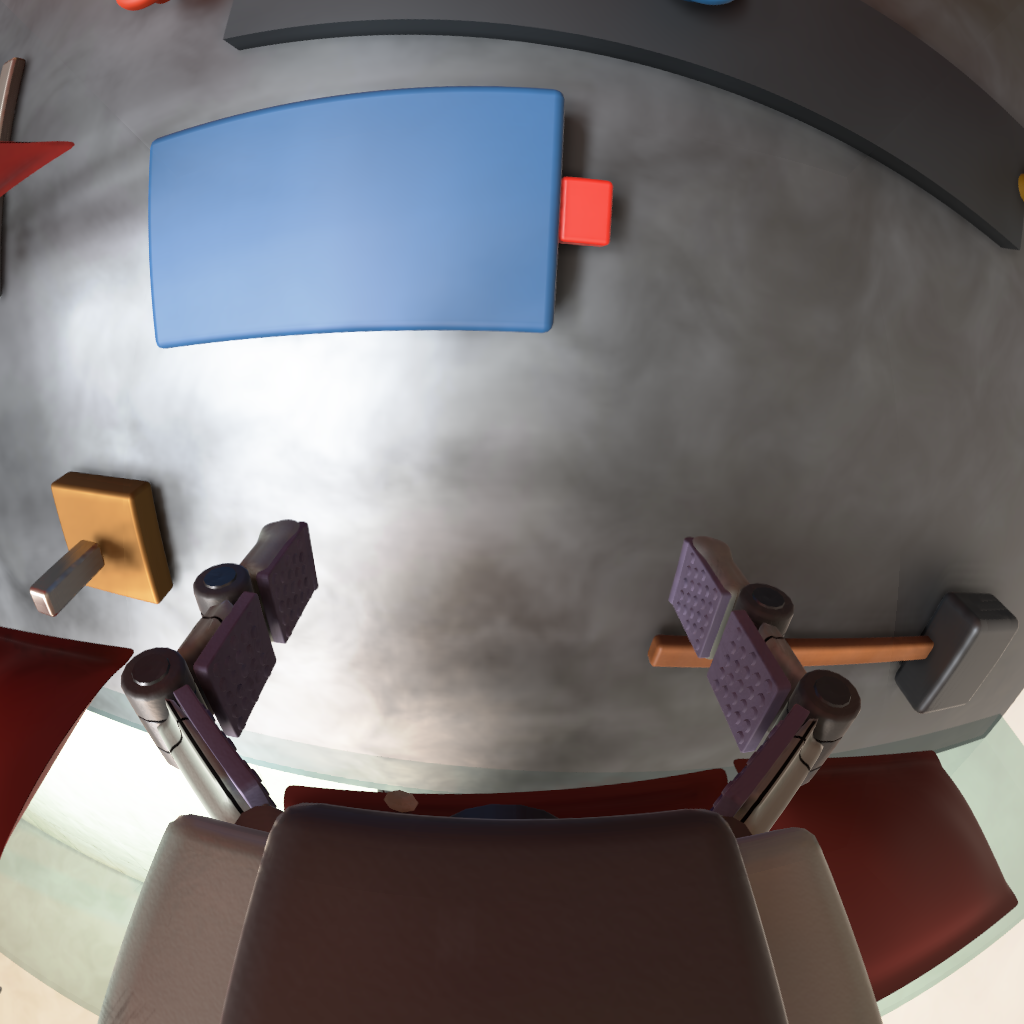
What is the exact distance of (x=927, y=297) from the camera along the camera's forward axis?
0.568 ft

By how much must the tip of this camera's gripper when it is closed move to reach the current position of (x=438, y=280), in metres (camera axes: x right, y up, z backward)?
(-0.020, 0.092, -0.013)

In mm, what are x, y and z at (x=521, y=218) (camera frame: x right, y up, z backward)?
(3, 96, -143)

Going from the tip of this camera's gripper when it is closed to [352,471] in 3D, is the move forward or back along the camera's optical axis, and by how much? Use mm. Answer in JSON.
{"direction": "forward", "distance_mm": 76}

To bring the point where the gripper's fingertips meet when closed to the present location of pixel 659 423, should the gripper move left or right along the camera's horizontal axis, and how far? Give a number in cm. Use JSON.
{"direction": "right", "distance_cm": 6.9}

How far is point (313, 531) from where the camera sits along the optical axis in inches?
9.01

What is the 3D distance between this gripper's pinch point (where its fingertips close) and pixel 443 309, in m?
0.09

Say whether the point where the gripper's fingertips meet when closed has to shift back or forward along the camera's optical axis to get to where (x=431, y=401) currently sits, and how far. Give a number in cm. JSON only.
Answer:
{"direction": "forward", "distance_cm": 6.2}

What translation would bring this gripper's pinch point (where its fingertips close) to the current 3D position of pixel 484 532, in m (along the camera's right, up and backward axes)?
(-0.008, 0.005, -0.091)

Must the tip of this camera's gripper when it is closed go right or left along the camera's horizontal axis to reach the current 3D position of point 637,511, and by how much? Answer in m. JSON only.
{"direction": "right", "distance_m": 0.063}

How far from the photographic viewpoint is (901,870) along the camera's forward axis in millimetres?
157

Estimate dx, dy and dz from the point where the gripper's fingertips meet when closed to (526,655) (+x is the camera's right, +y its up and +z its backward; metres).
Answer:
(0.013, -0.065, -0.128)

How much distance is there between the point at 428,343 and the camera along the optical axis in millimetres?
190

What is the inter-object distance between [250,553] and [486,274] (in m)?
0.11

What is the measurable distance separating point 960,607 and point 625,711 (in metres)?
0.26

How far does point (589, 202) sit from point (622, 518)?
0.457 ft

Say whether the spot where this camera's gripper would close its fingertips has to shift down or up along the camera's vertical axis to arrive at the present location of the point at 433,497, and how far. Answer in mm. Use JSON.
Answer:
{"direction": "up", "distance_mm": 21}

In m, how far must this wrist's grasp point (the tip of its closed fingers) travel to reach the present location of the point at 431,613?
0.12

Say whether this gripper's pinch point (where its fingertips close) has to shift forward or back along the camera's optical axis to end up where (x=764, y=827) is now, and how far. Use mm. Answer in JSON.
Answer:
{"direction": "back", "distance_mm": 77}

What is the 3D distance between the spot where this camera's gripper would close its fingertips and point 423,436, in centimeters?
9.0
